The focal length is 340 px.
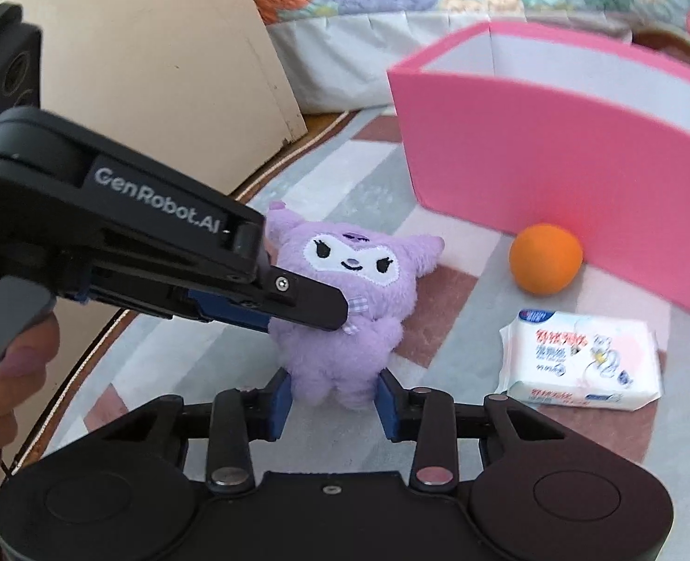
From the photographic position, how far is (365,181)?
309 millimetres

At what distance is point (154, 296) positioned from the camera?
0.462 ft

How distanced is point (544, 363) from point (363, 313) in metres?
0.090

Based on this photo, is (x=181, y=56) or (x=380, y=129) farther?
(x=380, y=129)

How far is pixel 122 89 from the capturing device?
0.754 feet

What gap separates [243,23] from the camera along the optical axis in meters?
0.300

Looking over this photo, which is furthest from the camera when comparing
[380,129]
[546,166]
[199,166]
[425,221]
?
[380,129]

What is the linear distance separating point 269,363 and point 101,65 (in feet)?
0.970

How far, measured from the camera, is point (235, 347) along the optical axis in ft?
0.736

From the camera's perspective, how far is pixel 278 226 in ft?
0.626

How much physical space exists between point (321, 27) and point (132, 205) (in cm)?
43.2

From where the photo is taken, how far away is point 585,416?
0.134 m

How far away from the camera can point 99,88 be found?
0.212m

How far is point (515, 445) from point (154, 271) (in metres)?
0.104

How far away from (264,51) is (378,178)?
0.219 m

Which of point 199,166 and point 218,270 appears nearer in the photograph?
point 218,270

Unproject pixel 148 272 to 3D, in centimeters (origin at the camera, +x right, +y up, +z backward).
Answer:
(-5.7, 0.3, -9.0)

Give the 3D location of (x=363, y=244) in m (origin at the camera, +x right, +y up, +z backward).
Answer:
(0.010, 0.019, -0.181)

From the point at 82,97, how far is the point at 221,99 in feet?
0.497

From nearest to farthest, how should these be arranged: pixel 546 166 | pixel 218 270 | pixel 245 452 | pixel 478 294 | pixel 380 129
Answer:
pixel 245 452
pixel 218 270
pixel 546 166
pixel 478 294
pixel 380 129

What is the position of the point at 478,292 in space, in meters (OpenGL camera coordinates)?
(0.082, -0.007, -0.201)

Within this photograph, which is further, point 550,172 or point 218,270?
point 550,172

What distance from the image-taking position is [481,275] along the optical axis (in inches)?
8.19
